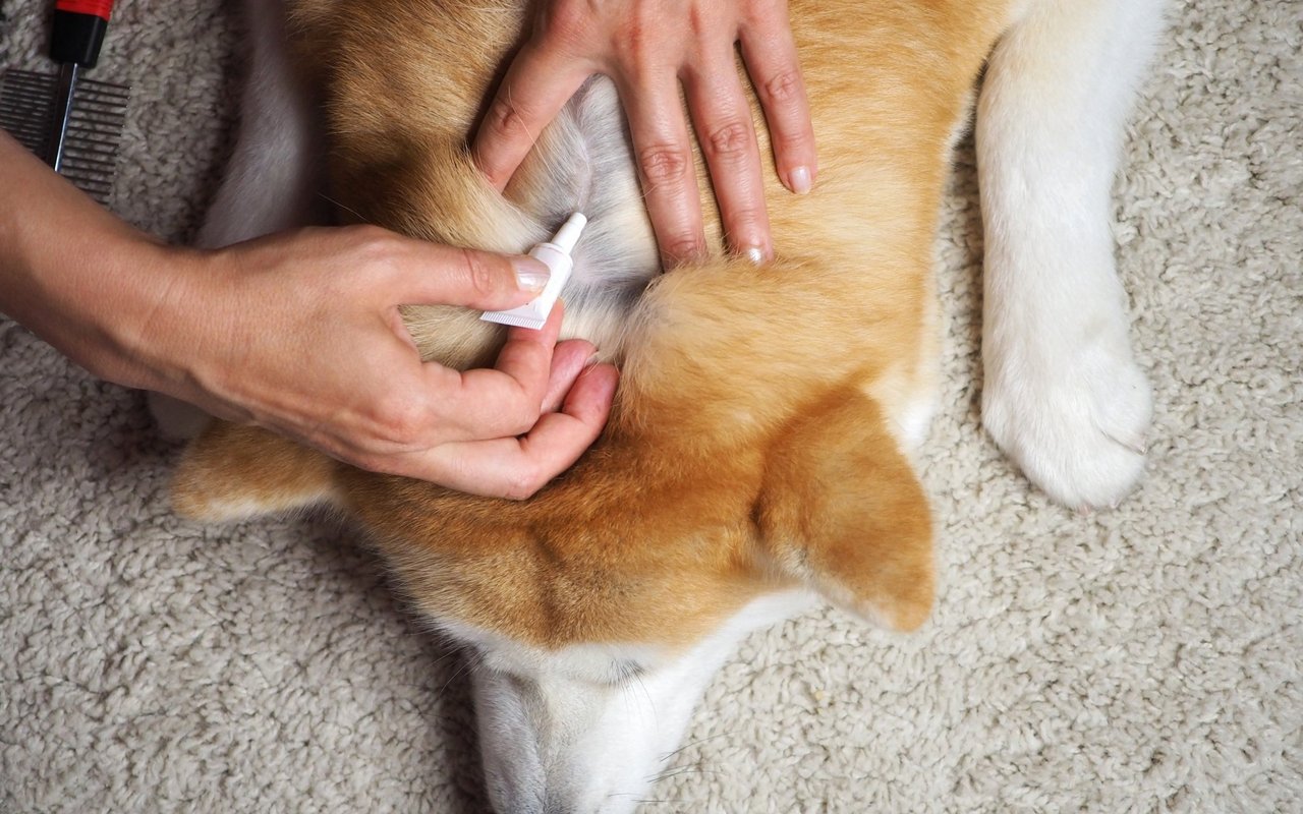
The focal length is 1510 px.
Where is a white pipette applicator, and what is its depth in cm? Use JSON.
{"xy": [554, 283], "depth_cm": 50.0}
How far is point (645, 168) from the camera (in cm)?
51.5
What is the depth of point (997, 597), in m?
0.678
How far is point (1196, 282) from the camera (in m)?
0.693
